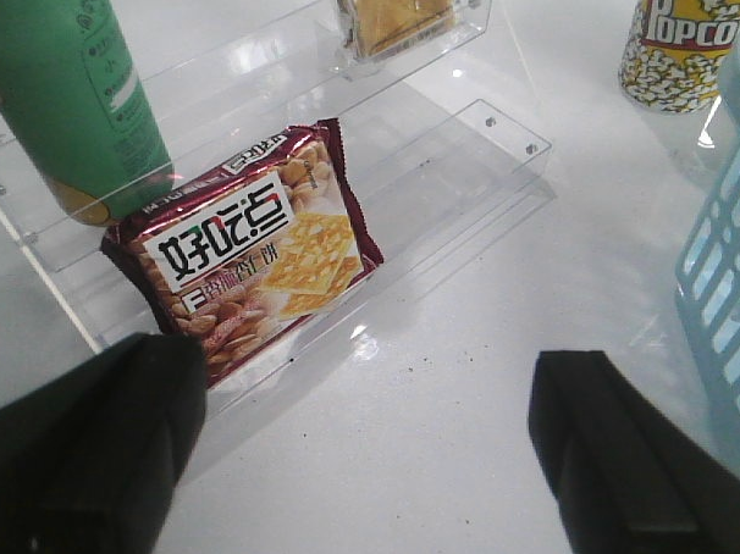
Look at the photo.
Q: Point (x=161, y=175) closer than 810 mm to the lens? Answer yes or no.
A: Yes
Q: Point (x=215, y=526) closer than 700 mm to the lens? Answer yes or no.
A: Yes
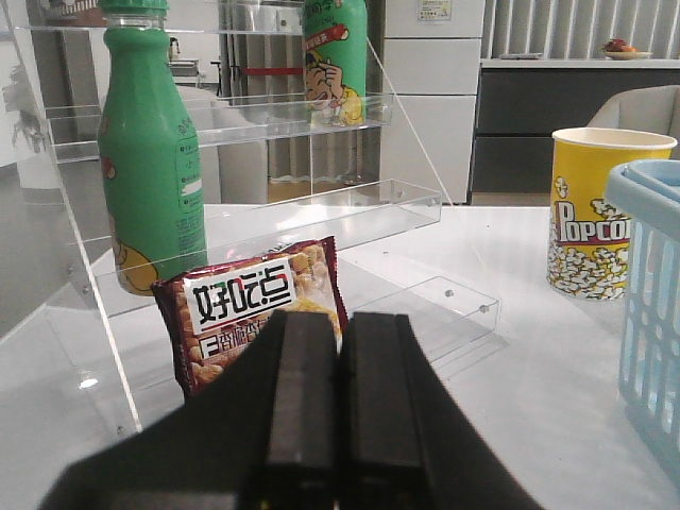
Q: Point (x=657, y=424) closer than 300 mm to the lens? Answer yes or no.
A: No
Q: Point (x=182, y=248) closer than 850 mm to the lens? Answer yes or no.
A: Yes
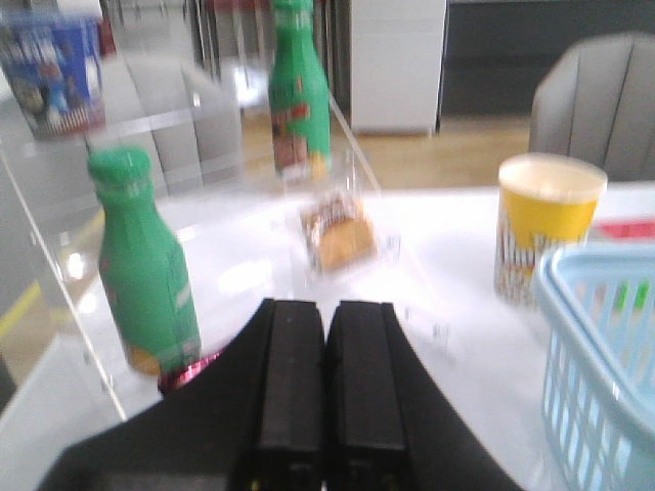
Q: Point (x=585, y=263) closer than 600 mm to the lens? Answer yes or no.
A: Yes
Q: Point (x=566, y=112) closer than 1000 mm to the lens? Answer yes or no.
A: No
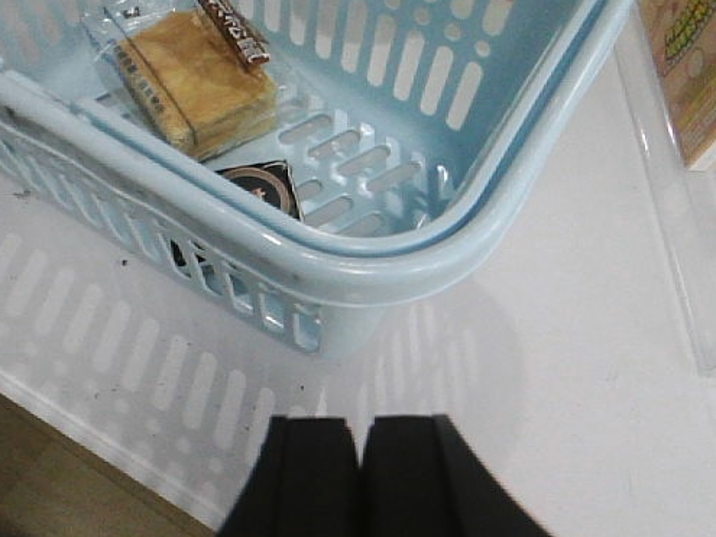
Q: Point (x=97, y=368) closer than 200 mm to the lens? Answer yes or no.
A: No
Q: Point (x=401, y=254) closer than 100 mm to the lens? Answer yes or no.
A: No
